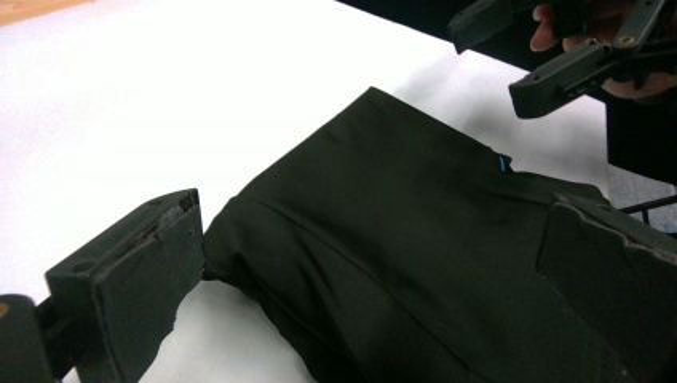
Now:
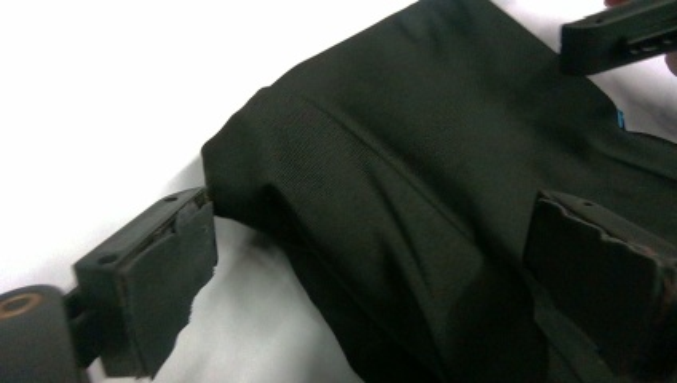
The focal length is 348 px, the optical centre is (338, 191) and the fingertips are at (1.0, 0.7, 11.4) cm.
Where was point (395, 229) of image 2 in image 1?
[315, 272]
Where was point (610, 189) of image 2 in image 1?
[492, 219]
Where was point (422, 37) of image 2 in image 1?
[345, 138]
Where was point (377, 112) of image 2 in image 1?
[308, 199]
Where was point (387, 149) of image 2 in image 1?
[312, 223]
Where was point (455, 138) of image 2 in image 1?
[369, 205]
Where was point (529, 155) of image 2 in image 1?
[429, 206]
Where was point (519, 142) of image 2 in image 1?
[422, 198]
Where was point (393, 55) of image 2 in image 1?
[323, 156]
